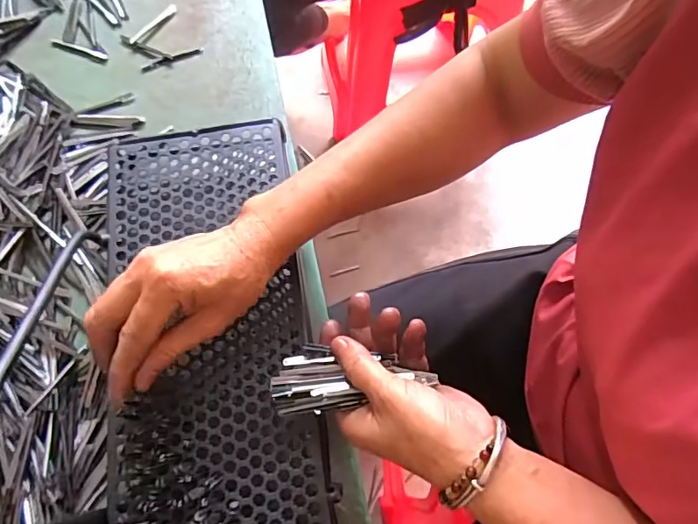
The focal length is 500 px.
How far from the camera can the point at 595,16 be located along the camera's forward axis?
0.868 ft

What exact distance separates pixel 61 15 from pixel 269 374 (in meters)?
0.494

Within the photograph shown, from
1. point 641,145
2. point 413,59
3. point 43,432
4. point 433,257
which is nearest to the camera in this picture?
point 641,145

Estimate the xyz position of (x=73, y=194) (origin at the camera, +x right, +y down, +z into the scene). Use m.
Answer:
(-0.261, -0.063, 0.477)

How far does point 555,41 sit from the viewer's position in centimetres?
28.3

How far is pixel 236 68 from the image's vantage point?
0.545 metres

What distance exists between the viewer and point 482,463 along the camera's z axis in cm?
27.0

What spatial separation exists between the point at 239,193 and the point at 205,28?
0.264 m

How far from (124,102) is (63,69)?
8.7 cm

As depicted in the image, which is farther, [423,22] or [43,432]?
[423,22]

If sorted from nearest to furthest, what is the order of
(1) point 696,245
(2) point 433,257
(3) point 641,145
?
(1) point 696,245, (3) point 641,145, (2) point 433,257

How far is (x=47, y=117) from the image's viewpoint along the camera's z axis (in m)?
0.510

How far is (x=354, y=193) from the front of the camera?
0.349 metres

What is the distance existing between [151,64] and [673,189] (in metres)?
0.514

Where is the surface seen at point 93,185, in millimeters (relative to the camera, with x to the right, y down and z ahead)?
(-244, -73, 482)

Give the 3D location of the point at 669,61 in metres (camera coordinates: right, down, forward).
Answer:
(0.154, -0.096, 0.234)

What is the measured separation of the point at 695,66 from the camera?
0.224 m

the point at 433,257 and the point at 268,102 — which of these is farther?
the point at 433,257

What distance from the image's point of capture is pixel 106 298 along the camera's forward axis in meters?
0.303

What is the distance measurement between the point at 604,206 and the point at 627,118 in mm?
51

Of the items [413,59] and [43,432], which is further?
[413,59]

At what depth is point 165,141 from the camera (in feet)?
1.398
